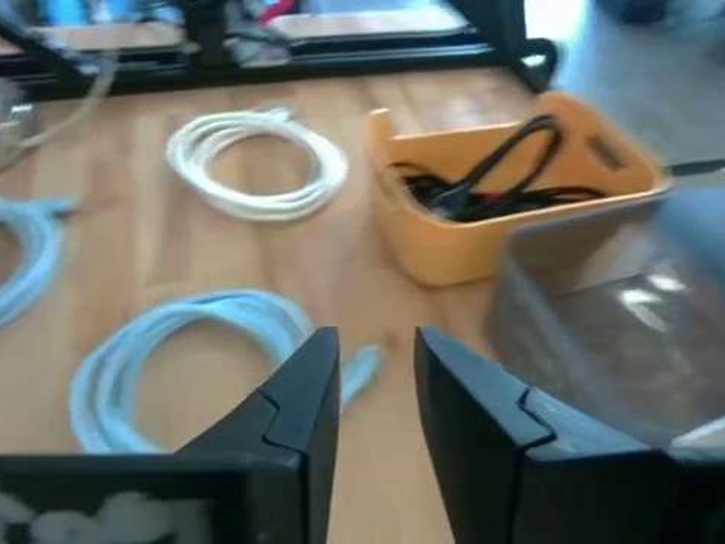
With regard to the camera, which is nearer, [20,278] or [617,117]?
[20,278]

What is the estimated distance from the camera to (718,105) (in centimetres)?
248.4

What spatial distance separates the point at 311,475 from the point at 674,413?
0.34 metres

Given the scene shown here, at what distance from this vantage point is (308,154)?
474mm

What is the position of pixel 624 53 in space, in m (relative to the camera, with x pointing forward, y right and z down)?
(2.782, 1.455, -1.215)

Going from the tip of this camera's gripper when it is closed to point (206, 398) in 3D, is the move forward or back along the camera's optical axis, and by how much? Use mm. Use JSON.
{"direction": "forward", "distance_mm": 191}

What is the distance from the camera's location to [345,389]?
30.1cm

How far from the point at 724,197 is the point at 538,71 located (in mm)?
324

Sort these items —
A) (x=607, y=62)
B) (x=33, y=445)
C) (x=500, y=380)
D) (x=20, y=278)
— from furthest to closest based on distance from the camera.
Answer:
(x=607, y=62) > (x=20, y=278) > (x=33, y=445) > (x=500, y=380)

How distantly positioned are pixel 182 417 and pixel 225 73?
0.40m

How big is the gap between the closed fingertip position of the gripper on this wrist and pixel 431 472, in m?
0.20

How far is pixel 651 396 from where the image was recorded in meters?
0.33

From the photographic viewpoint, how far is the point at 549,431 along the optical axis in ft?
0.21

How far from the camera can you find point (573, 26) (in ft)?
9.79

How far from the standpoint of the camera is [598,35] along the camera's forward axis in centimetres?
292.6

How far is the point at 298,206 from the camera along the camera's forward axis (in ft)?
1.33

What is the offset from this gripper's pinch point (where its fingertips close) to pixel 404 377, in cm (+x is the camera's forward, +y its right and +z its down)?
(21.5, 2.1, 5.1)

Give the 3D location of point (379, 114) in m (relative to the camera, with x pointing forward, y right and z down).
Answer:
(0.387, 0.013, -0.124)

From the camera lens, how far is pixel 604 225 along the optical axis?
35.3 cm

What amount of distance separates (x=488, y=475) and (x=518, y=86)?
613 mm

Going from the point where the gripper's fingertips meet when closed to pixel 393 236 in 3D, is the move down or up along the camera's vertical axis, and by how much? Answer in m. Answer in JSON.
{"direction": "up", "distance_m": 0.045}

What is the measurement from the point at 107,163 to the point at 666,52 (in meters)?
3.30

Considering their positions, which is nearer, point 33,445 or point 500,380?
point 500,380

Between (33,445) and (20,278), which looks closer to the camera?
(33,445)

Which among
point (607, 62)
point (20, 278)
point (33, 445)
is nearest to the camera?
point (33, 445)

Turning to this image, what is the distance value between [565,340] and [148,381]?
24.6 centimetres

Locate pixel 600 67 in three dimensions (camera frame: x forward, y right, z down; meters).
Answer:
(2.650, 1.259, -1.086)
